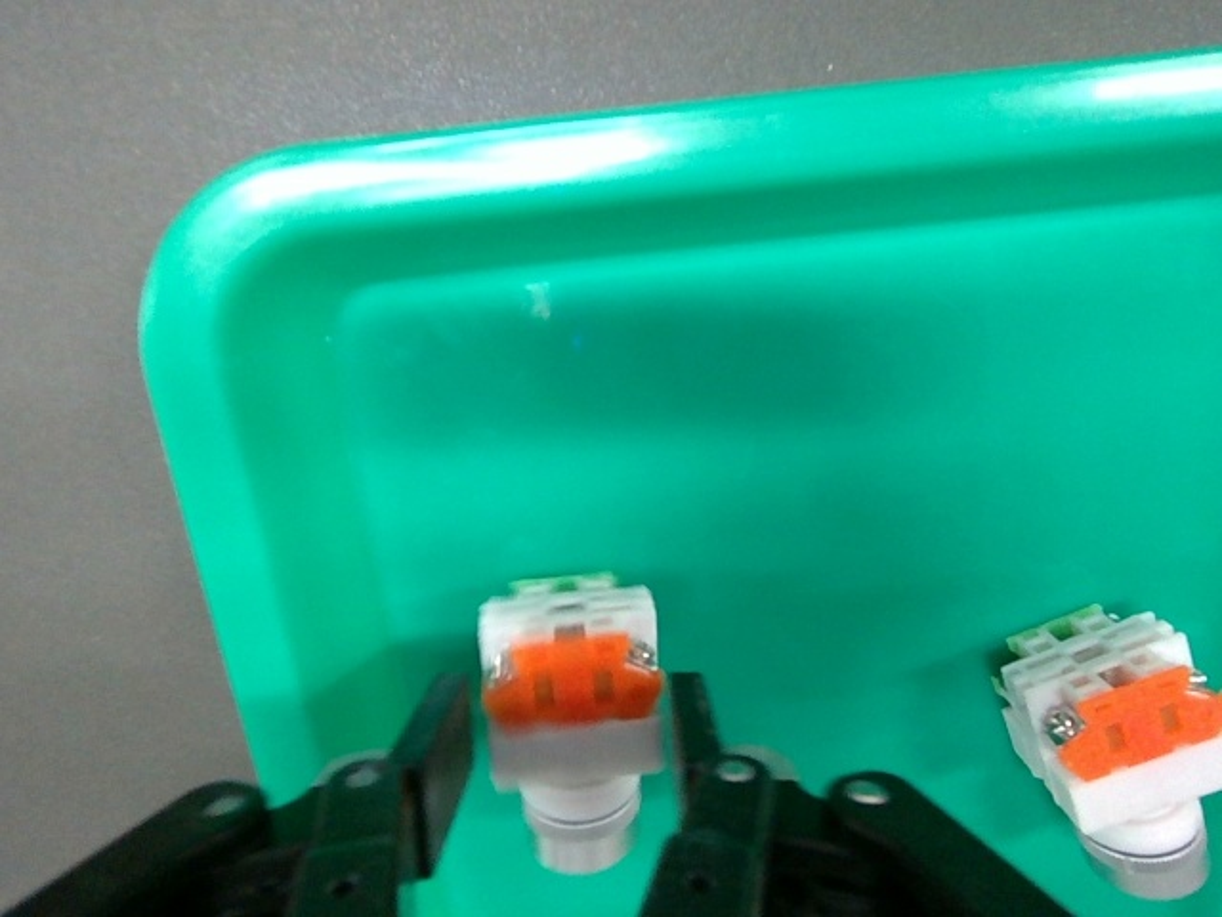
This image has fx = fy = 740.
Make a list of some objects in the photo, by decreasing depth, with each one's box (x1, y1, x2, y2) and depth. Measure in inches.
- green plastic tray: [141, 53, 1222, 917]; 6.4 in
- white orange electrical switch: [995, 606, 1222, 898]; 6.3 in
- white orange electrical switch: [479, 575, 664, 873]; 5.5 in

